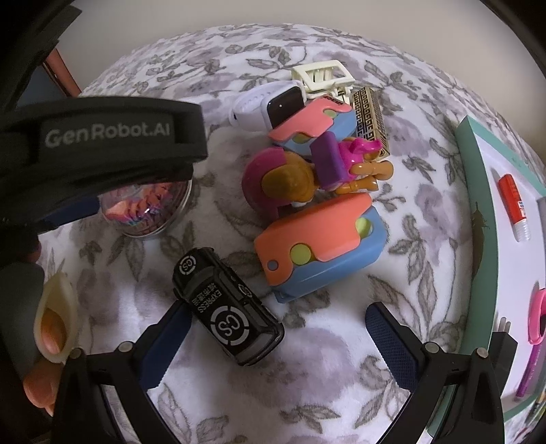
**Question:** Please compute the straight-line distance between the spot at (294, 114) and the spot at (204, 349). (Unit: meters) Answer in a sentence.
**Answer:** The 3D distance between the spot at (294, 114) and the spot at (204, 349) comes to 0.166 metres.

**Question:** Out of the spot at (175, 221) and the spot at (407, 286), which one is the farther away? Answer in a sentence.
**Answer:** Comparing the spot at (407, 286) and the spot at (175, 221), the more distant object is the spot at (175, 221).

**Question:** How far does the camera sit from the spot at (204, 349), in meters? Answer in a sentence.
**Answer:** The z-distance from the camera to the spot at (204, 349) is 0.109 metres.

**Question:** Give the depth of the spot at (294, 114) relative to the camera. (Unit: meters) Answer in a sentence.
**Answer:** The range from the camera to the spot at (294, 114) is 0.131 metres.

